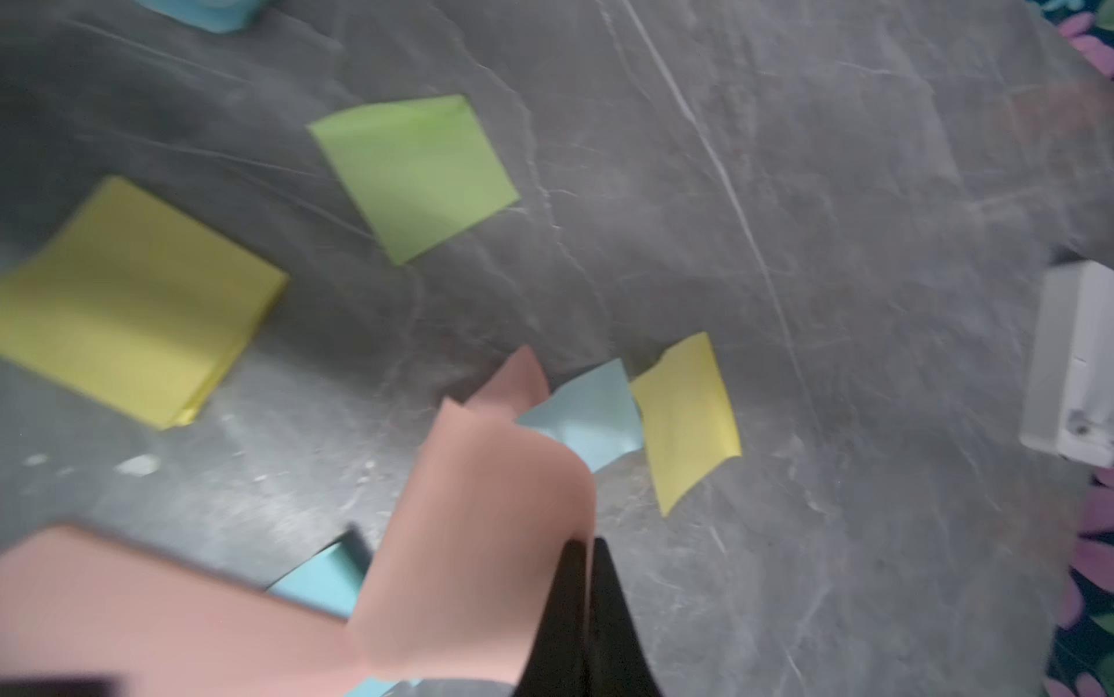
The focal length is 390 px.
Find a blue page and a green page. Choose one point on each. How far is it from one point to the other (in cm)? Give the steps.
Blue page: at (589, 417), depth ≈ 22.5 cm
Green page: at (412, 155), depth ≈ 20.5 cm
Difference in the image plane ≈ 16.2 cm
Depth difference = 22.5 - 20.5 = 2.0 cm
Distance = √(difference in the image plane² + depth difference²) = √(16.2² + 2.0²) = 16.3 cm
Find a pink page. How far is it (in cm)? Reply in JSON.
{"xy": [168, 615], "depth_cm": 17.5}
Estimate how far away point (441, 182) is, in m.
0.209
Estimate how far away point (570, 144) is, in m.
0.226
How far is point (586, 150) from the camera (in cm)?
22.8
